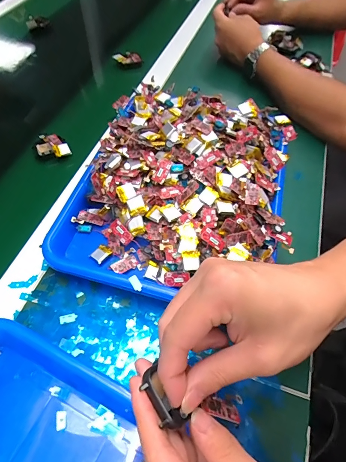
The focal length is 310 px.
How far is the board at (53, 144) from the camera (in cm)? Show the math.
Edge pixels: (35, 148), (69, 148)
Physical size ~ 5.2 cm
Apparent size = 69 - 35 = 34 px
Depth = focal length * physical size / apparent size = 310 * 5.2 / 34 = 47.4 cm
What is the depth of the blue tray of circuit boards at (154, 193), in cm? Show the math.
Edge pixels: (43, 241), (291, 241)
Physical size ~ 32.0 cm
Apparent size = 291 - 43 = 248 px
Depth = focal length * physical size / apparent size = 310 * 32.0 / 248 = 40.0 cm
